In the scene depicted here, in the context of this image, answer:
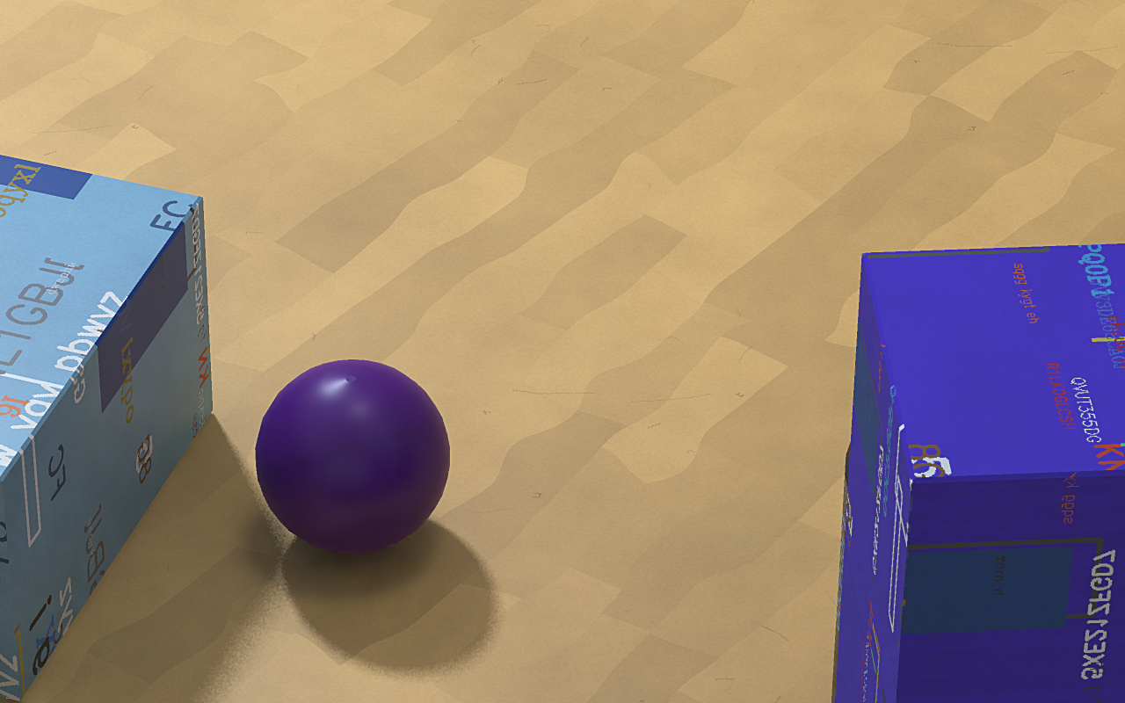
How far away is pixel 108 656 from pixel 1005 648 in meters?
0.320

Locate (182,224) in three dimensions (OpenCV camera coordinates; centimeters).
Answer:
(-9.5, -3.2, 115.0)

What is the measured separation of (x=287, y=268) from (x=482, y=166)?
0.072 m

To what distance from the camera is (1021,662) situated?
2.862 feet

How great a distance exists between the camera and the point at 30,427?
1083mm

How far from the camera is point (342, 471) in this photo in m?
1.124

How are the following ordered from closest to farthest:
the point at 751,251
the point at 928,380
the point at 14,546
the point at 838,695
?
1. the point at 928,380
2. the point at 838,695
3. the point at 14,546
4. the point at 751,251

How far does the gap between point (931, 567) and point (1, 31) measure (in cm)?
55.9

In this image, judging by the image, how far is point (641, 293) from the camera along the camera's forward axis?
124.5 centimetres

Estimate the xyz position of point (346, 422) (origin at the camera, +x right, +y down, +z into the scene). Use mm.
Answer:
(-53, 17, 1125)

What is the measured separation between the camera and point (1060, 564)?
85.8 cm

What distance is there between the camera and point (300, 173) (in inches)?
50.76

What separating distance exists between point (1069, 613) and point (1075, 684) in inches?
0.70

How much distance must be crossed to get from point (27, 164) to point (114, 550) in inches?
4.02

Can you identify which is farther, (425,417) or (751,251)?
(751,251)

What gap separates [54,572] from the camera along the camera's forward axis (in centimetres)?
111.3

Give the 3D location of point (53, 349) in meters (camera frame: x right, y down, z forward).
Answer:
(-0.123, -0.001, 1.107)

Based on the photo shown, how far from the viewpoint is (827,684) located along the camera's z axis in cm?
111.8

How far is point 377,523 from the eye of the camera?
1131mm

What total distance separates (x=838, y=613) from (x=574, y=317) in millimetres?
187

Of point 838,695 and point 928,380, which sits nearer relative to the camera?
point 928,380

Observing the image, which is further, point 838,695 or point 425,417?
point 425,417

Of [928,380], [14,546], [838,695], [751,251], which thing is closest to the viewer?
[928,380]
